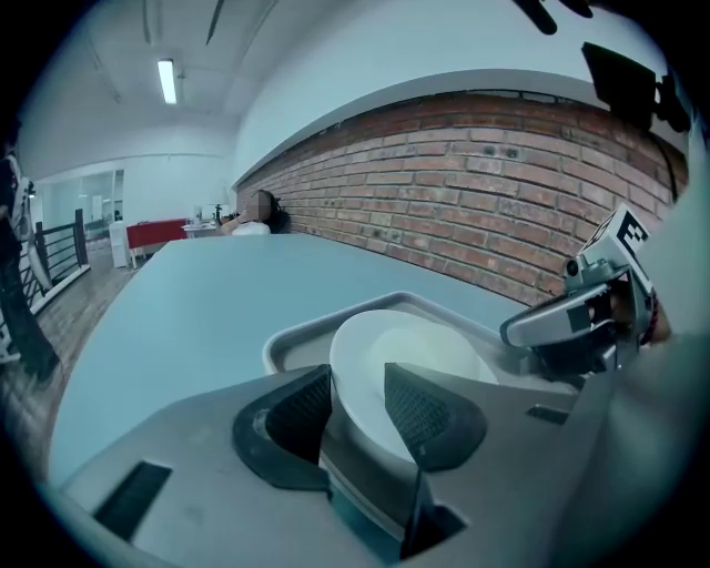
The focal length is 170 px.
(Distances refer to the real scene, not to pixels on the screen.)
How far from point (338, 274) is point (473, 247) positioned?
42.5 cm

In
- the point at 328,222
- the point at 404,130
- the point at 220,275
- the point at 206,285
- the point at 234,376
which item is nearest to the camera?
the point at 234,376

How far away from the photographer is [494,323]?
0.257 metres

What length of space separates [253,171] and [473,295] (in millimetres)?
2782

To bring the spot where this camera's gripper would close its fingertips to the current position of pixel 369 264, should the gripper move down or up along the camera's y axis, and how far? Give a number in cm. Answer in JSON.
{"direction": "up", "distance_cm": 10.9}

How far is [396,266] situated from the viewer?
54.0 centimetres

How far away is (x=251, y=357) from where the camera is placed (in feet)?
0.454

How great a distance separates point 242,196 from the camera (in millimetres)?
2614

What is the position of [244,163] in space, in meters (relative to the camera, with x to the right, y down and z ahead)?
(-1.683, -1.770, 1.908)

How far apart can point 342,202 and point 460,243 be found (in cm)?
61.3

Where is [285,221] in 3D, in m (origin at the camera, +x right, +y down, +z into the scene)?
(-0.601, -0.509, 1.294)

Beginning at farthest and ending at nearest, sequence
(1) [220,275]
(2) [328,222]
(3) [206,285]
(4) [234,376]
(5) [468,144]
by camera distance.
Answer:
(2) [328,222] > (5) [468,144] > (1) [220,275] > (3) [206,285] > (4) [234,376]

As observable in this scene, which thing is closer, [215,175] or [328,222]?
[328,222]

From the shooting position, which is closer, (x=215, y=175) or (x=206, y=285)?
(x=206, y=285)

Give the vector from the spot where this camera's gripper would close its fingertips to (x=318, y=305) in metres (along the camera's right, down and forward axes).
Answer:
(-0.067, -0.017, 0.142)

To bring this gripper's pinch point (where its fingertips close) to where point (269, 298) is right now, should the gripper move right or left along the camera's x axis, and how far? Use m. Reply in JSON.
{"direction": "left", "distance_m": 0.148}

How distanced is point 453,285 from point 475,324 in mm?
271

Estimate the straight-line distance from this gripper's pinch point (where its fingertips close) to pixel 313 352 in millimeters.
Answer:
63

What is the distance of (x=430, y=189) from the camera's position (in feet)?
1.713

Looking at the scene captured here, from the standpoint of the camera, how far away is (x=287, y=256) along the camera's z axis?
494 mm

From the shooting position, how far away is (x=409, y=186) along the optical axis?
573 mm

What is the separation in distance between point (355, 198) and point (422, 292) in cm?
61.2

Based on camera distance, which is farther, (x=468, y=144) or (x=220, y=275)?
(x=468, y=144)

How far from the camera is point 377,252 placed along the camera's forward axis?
2.375 feet

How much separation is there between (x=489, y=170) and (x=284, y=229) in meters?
1.406

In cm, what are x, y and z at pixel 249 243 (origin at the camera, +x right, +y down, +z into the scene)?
(-45.7, -16.3, 62.6)

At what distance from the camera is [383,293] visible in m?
0.326
